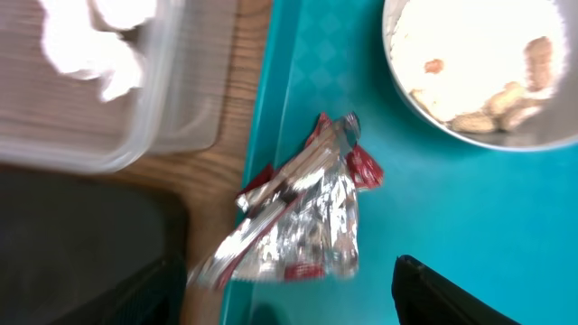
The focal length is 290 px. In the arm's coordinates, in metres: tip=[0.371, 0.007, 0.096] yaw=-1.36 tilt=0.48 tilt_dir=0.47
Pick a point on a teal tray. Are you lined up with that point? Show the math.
Teal tray: pixel (472, 208)
Going straight down, the gripper lands at: (308, 216)
Gap right in the picture ≈ 0.100 m
Gap up in the picture ≈ 0.009 m
Picture right, in the arm's axes = (cos(yaw), sin(yaw)) = (cos(-1.36), sin(-1.36)) = (0.209, -0.978)
Picture up, in the arm's axes = (-sin(yaw), cos(yaw)) = (0.978, 0.209)
Move = gap right · picture right + gap up · picture up = 0.100 · (0.209, -0.978) + 0.009 · (0.978, 0.209) = (0.030, -0.096) m
New position = tip + move = (0.371, 0.007) + (0.030, -0.096) = (0.401, -0.089) m
Length of the move = √(0.030² + (-0.096)²) = 0.101 m
Lined up (within 0.02 m)? 0.101 ≥ 0.02, so no
